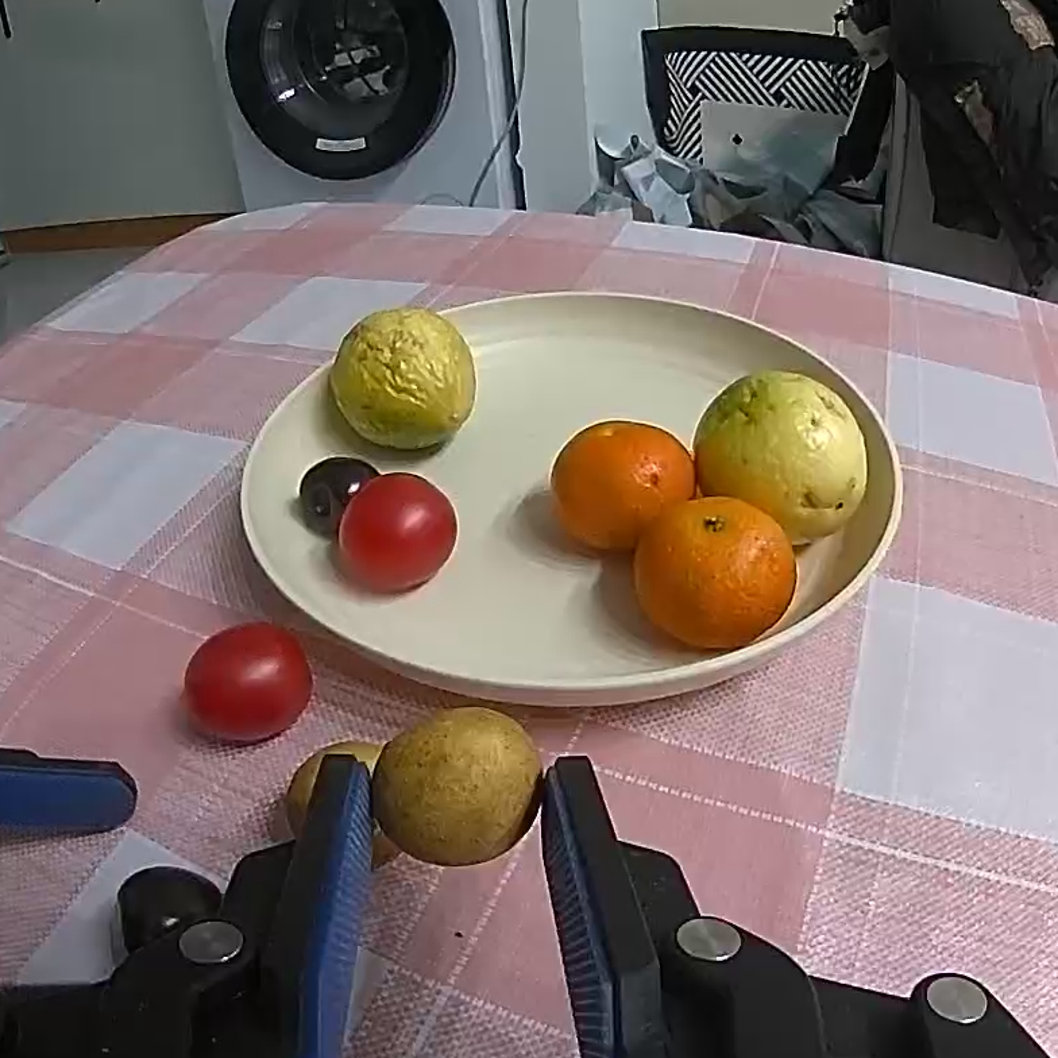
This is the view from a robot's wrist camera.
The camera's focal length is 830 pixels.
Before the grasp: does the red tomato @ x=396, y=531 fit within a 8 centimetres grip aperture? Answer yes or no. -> yes
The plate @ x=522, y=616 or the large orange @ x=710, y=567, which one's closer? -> the large orange
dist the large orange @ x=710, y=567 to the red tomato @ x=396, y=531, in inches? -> 3.3 inches
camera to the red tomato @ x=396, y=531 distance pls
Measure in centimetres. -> 22.3 centimetres
